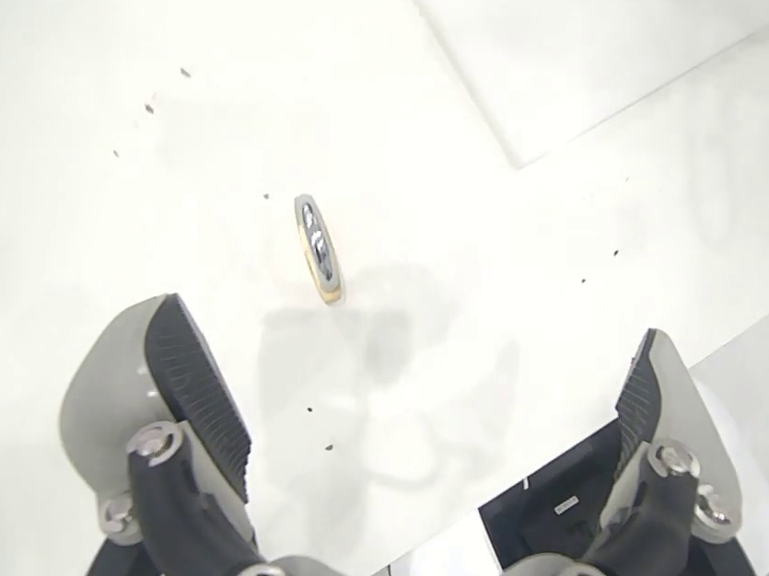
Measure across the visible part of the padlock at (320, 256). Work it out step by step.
Physical span ≈ 5.3 cm
Edges: (300, 195), (336, 302)
Apparent span = sqrt((336 - 300)^2 + (302 - 195)^2) = 113 px
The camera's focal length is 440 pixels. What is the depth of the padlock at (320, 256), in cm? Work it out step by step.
Distance = focal length * physical span / apparent span = 440 * 5.3 / 113 = 20.6 cm
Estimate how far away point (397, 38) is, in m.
0.22
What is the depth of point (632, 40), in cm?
25.1
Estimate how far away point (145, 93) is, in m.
0.20
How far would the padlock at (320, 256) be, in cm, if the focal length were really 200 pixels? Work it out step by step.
Distance = focal length * physical span / apparent span = 200 * 5.3 / 113 = 9.4 cm
